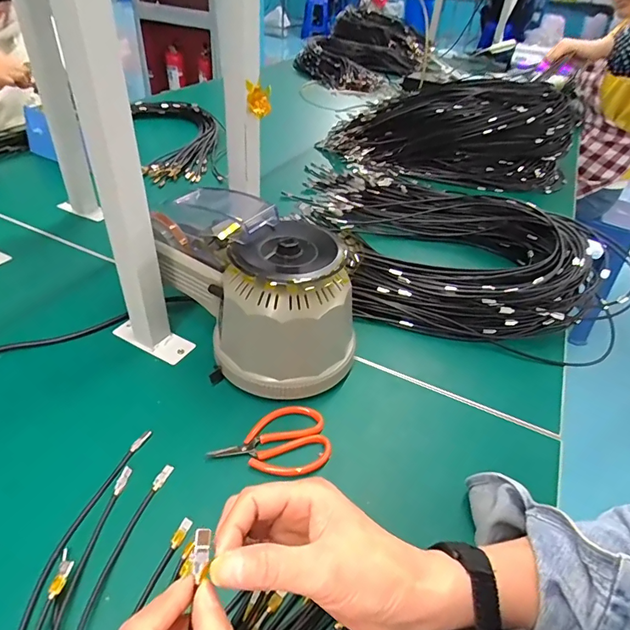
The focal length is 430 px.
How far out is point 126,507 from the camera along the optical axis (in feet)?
1.205

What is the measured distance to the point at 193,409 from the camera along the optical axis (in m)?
0.450

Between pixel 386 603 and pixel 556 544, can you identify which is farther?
pixel 556 544

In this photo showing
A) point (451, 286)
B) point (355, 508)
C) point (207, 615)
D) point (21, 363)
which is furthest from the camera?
point (451, 286)

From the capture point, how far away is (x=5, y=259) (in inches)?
24.62

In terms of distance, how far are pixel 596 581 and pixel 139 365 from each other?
450 millimetres

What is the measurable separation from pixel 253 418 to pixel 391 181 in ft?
1.938

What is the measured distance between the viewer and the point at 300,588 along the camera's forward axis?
20.9cm

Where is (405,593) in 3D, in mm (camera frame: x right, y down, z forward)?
(46, 141, 220)

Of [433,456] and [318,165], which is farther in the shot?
[318,165]

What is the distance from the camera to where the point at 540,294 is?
546 mm

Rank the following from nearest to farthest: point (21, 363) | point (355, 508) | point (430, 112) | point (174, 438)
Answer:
point (355, 508)
point (174, 438)
point (21, 363)
point (430, 112)

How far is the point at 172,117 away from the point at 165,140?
9.5 cm

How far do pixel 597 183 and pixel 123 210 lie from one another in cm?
152.8

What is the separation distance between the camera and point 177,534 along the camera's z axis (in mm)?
350

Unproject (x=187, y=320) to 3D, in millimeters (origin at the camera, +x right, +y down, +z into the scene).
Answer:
(-160, 7, 544)

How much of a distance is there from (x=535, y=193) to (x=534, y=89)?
0.714 feet

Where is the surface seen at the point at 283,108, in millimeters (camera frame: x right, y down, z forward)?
(-112, -743, 1558)

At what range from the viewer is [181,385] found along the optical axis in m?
0.473

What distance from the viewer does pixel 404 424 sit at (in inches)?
18.46

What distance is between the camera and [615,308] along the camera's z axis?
1.895ft

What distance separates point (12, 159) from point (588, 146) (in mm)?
1629

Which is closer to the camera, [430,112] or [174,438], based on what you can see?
[174,438]
